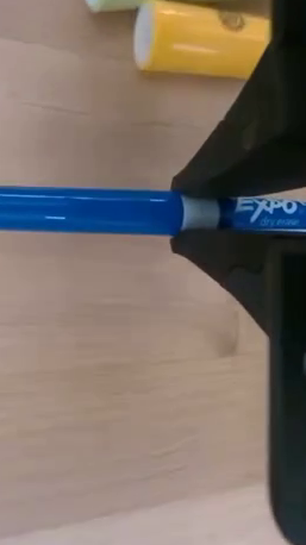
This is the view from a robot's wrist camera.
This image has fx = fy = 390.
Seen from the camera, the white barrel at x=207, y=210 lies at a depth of 9.8 cm.
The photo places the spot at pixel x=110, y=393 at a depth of 11.5 cm.
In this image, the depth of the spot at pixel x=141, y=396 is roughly 11.8 cm.
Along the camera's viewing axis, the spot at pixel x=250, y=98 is 6.5 cm out.
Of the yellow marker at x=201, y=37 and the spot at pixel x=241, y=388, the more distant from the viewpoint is the spot at pixel x=241, y=388.
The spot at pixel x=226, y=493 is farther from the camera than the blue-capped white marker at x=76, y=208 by 3.5 cm.
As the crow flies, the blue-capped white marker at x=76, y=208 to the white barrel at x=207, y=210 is 3.3 cm.
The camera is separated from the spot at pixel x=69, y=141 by 11.2 cm.
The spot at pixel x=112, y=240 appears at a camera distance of 11.6 cm.
